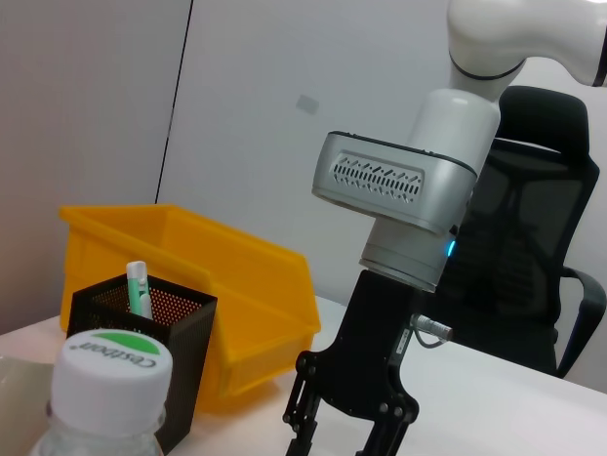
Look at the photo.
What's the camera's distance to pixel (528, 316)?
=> Roughly 2.058 meters
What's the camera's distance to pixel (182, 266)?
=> Roughly 0.455 meters
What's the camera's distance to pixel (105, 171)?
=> Roughly 0.710 meters
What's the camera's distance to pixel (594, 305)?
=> Roughly 1.632 meters
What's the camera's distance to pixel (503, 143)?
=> Roughly 2.049 meters
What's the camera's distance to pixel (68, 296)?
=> Roughly 0.546 meters
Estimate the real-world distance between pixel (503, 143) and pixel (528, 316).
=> Roughly 0.601 meters
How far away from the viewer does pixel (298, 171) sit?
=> Roughly 0.846 meters
